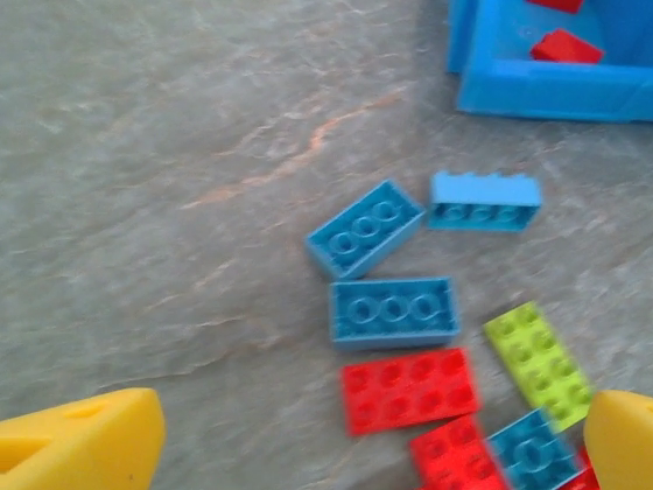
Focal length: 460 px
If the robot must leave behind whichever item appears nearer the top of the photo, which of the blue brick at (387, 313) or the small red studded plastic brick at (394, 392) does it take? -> the small red studded plastic brick
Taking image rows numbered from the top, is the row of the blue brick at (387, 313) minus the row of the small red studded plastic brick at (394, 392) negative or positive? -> negative
